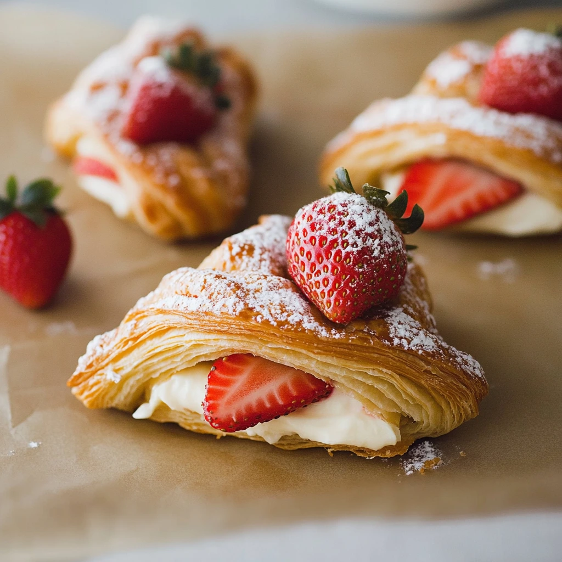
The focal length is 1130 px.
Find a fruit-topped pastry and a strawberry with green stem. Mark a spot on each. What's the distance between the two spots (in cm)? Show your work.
Fruit-topped pastry: at (293, 337), depth ≈ 29.0 cm
Strawberry with green stem: at (350, 248), depth ≈ 28.5 cm
Offset across the image ≈ 2.7 cm
Depth offset = 29.0 − 28.5 = 0.5 cm
Straight-line distance = √(offset across the image² + depth offset²) = √(2.7² + 0.5²) = 2.7 cm
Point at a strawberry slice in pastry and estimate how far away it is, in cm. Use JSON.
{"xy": [454, 191], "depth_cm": 39.3}
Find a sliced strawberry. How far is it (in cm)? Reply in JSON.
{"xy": [256, 392], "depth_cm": 29.6}
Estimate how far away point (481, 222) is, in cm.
39.7
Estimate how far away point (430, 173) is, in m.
0.40
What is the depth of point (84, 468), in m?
0.30
